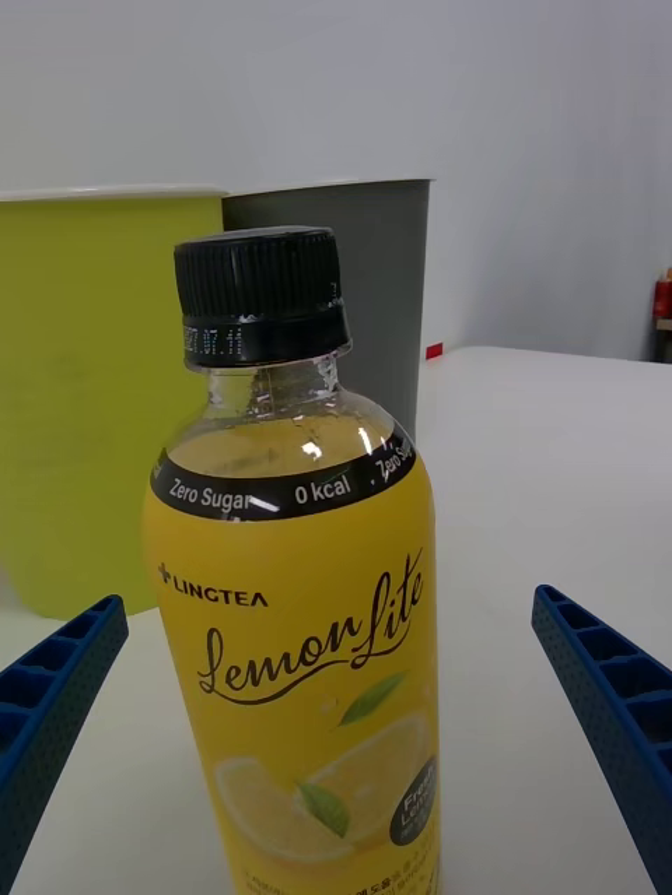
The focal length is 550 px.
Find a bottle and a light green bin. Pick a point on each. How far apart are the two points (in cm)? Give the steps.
Bottle: pixel (297, 602), depth: about 9.4 cm
Light green bin: pixel (86, 378), depth: about 27.0 cm
Difference in the image plane: about 13.1 cm
Depth difference = 27.0 - 9.4 = 17.6 cm
Distance = sqrt(difference in the image plane^2 + depth difference^2) = sqrt(13.1^2 + 17.6^2) = 21.9 cm
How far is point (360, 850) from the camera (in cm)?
12.3
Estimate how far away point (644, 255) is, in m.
1.257
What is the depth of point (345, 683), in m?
0.103
